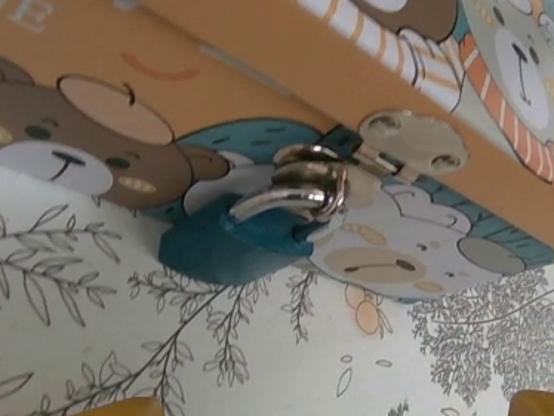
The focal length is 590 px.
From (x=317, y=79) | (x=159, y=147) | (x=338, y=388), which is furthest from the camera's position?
(x=338, y=388)

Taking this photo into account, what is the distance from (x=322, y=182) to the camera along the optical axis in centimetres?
10.7

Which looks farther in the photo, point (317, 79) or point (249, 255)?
point (249, 255)

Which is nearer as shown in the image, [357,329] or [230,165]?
[230,165]

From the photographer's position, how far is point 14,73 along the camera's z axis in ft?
0.302

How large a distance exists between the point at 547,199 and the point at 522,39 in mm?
35

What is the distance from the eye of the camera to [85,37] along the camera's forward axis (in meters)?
0.085

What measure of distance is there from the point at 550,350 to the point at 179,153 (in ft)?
0.651

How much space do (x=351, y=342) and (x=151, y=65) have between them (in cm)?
10.2

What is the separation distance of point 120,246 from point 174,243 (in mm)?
11

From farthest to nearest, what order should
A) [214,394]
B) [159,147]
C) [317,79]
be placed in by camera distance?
[214,394] > [159,147] > [317,79]

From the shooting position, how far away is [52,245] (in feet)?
0.384

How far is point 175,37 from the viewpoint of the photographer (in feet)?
0.275

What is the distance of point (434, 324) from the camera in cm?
19.0

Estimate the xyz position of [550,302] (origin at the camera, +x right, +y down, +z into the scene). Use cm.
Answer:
(12.3, 4.3, 25.3)

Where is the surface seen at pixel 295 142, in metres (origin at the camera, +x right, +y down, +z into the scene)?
(0.003, -0.012, 0.105)

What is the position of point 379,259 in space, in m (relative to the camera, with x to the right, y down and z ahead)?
(0.027, 0.014, 0.151)

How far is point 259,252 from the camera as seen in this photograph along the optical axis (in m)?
0.120

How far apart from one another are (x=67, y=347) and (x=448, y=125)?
0.080m

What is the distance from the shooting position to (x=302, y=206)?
0.110 meters

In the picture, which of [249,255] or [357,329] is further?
[357,329]

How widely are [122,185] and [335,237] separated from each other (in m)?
0.051

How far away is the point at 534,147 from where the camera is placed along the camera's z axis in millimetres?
105
